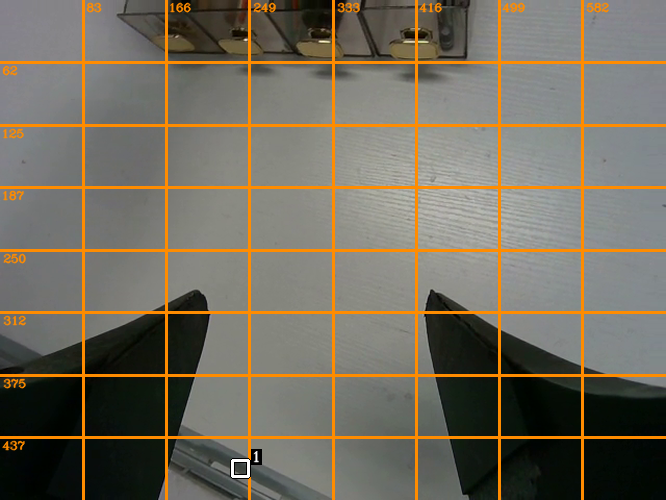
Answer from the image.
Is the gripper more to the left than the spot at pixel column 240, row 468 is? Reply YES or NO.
NO
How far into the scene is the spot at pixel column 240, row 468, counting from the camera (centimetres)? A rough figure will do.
38 cm
